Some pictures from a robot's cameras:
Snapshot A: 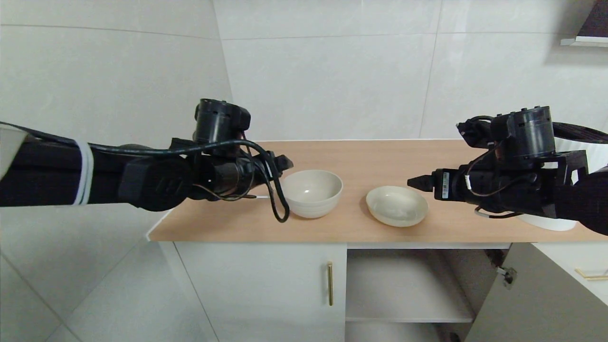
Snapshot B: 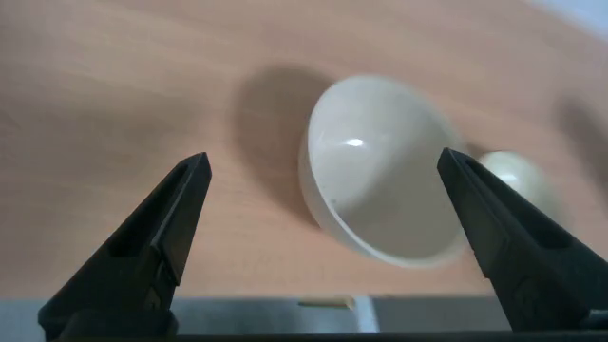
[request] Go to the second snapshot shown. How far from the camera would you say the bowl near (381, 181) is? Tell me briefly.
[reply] The bowl near (381, 181) is at a depth of 0.298 m.
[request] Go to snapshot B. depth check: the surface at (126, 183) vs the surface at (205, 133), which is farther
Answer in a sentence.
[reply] Of the surface at (126, 183) and the surface at (205, 133), the one sitting further away is the surface at (205, 133).
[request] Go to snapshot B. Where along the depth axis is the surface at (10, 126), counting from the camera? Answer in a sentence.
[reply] The z-distance from the camera to the surface at (10, 126) is 0.210 m.
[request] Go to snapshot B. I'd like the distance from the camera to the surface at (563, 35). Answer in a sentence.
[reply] The surface at (563, 35) lies at roughly 0.640 m from the camera.
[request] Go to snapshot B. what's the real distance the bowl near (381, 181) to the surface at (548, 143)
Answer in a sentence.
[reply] The straight-line distance between the bowl near (381, 181) and the surface at (548, 143) is 0.363 m.
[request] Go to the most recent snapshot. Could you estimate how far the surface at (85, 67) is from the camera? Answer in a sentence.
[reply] The photo places the surface at (85, 67) at a depth of 0.242 m.
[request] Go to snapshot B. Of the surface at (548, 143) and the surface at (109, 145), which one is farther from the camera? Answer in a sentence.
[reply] In terms of distance to the camera, between the surface at (109, 145) and the surface at (548, 143) the larger belongs to the surface at (548, 143).
